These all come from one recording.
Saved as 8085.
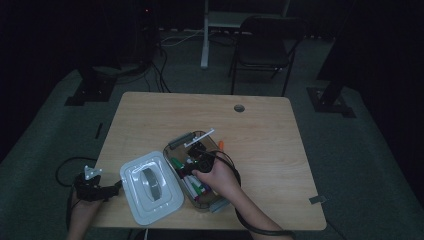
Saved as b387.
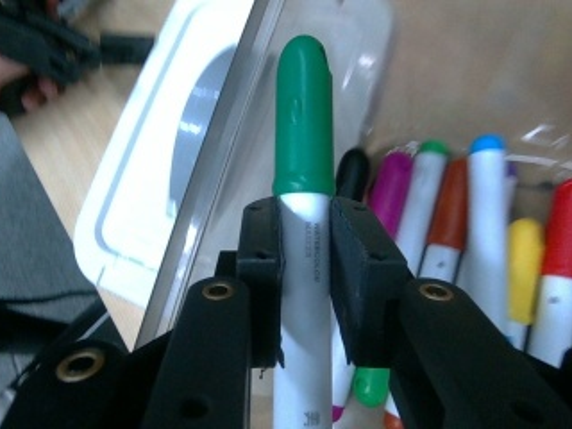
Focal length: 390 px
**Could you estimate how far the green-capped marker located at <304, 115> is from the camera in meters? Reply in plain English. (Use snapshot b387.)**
About 0.113 m.

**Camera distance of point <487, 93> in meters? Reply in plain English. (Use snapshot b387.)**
The depth is 0.221 m.

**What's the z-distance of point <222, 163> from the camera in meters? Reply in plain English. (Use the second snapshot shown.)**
I'd estimate 0.111 m.

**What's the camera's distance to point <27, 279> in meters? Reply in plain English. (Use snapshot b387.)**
Point <27, 279> sits about 1.121 m away.

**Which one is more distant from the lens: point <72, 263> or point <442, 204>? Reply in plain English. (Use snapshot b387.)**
That would be point <72, 263>.

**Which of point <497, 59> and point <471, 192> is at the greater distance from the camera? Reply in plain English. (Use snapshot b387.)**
Probably point <497, 59>.

